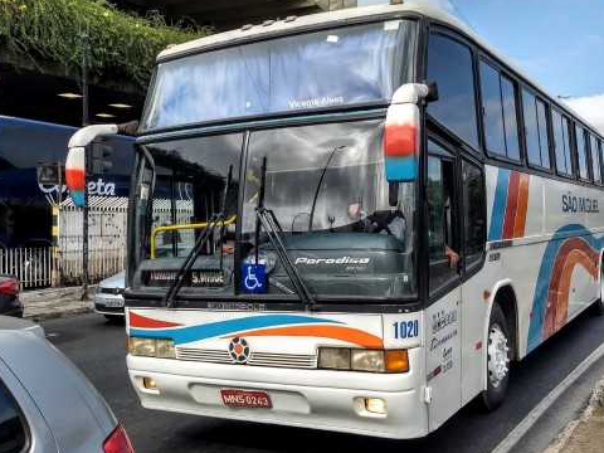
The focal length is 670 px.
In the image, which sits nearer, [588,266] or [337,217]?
[337,217]

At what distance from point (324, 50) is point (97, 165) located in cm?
316

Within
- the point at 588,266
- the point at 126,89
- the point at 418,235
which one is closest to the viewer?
the point at 418,235

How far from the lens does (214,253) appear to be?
16.1 feet

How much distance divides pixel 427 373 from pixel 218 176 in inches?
81.7

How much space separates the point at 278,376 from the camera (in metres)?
4.56

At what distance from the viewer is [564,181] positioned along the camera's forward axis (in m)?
9.16

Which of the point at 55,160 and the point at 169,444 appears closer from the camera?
the point at 169,444

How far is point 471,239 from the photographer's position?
561 cm

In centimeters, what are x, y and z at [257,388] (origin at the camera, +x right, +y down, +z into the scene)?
(-31, 111, 463)

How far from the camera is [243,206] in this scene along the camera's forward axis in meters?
4.83

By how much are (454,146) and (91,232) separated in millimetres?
14189

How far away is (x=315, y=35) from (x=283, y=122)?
76cm

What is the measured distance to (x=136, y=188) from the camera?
5.44 m

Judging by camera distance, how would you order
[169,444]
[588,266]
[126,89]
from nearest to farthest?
[169,444] < [588,266] < [126,89]

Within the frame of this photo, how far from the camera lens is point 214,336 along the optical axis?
4778 millimetres

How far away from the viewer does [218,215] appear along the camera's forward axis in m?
4.91

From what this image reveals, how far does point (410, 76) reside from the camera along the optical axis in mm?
4680

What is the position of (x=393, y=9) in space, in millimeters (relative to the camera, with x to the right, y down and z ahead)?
(673, -1602, 4925)

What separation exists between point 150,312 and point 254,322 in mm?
917

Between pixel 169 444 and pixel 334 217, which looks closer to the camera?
pixel 334 217

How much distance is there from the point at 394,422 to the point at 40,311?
11.1 meters

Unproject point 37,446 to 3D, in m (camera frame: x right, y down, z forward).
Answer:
(-0.90, 0.74, 2.29)
